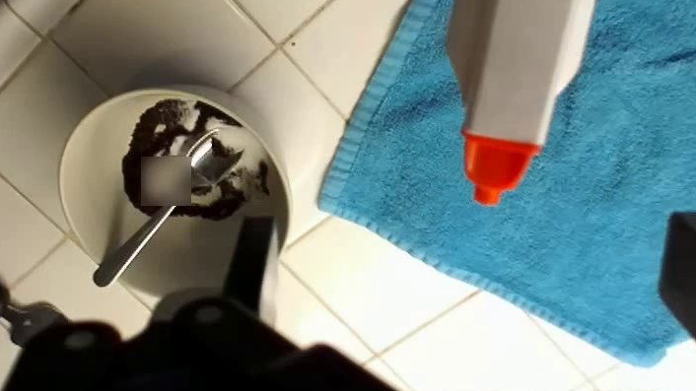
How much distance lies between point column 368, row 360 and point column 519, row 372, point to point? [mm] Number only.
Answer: 116
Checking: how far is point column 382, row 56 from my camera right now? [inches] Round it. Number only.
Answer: 18
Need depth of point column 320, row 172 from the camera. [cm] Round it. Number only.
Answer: 50
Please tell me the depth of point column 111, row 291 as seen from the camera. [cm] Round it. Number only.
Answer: 56
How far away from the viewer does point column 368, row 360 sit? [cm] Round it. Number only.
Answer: 57
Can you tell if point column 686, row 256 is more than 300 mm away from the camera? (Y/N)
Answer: N
